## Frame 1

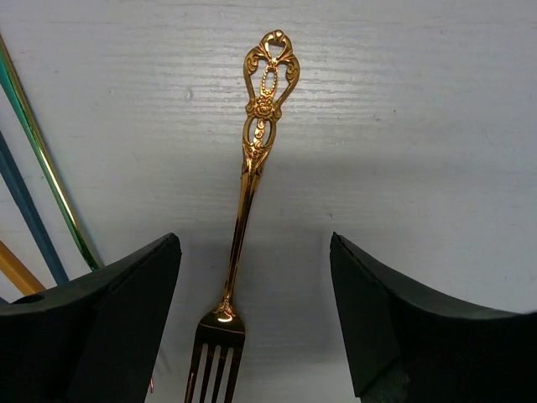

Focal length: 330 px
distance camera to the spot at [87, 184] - 0.16 meters
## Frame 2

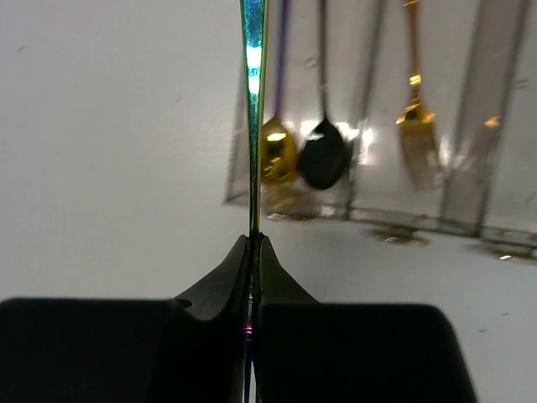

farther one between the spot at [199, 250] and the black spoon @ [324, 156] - The spot at [199, 250]
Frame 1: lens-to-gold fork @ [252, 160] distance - 0.16 meters
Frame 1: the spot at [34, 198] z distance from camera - 0.16 meters
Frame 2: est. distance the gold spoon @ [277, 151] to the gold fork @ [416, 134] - 0.11 meters
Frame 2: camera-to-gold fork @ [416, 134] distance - 0.25 meters
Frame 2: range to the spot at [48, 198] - 0.30 meters
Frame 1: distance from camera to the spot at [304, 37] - 0.15 meters
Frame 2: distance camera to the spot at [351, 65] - 0.26 meters
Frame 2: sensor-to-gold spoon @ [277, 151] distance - 0.26 meters
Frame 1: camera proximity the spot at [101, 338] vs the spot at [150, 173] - The spot at [101, 338]
